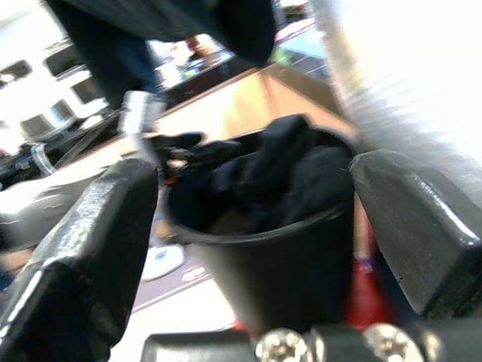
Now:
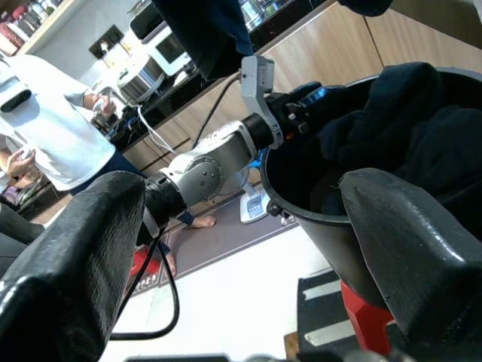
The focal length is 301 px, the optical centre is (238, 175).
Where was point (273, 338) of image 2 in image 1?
out of view
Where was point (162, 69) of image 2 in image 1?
[73, 110]
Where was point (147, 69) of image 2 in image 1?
[56, 108]
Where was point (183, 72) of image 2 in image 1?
[98, 116]
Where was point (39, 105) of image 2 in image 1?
out of view
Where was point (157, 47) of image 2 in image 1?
[72, 87]
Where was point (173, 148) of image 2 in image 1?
hidden
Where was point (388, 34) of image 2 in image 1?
hidden
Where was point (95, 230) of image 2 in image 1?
on the gripper
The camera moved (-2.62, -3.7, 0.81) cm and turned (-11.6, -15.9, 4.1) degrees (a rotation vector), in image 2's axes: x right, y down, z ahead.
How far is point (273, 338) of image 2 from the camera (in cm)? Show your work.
Same point in image 1: out of view, so can't triangulate
Depth ≈ 95.5 cm
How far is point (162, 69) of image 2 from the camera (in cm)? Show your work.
Same point in image 1: (73, 110)
Lens distortion: small
Corrected for the turn = (73, 110) rotated by (11.6, 15.9, -4.1) degrees = (157, 62)
Parallax in y = 62 - 69 = -7 px, too small to triangulate
Depth ≈ 153.1 cm
